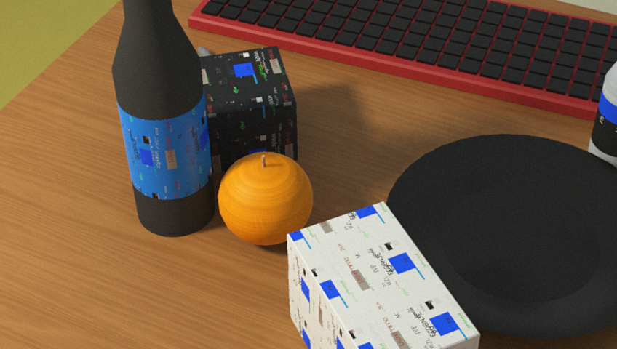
Question: The plate at pixel (516, 232) — depth (millimetres)? Format: JSON
Answer: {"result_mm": 757}

Question: What's the spatial distance between the plate at pixel (516, 232) and pixel (590, 192) (millimetres)? Format: JSON
Answer: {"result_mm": 70}

Question: What distance separates pixel (268, 112) from pixel (584, 236) (millimetres)? Format: JSON
Answer: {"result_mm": 254}

Question: Who's closer to the camera, pixel (385, 47) or pixel (590, 192)? Format: JSON
Answer: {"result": "pixel (590, 192)"}

Question: How far does the camera sit from pixel (361, 35) (millimetres)? Format: JSON
Answer: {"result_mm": 915}

Question: Find the distance between pixel (379, 104) and the camera. I need it in millimetres. Format: JSON
Answer: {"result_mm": 872}

Question: Pixel (584, 236) is how far from the camera (millimetres)? Format: JSON
Answer: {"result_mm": 753}

